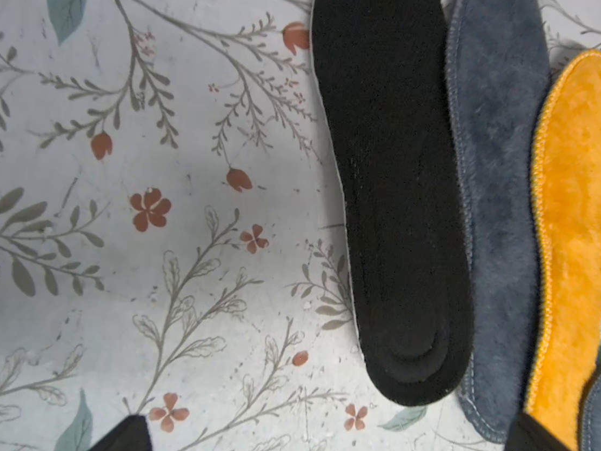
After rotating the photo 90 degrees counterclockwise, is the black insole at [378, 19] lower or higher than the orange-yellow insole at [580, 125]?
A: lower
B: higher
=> A
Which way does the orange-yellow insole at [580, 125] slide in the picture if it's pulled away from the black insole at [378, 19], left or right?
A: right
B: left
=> A
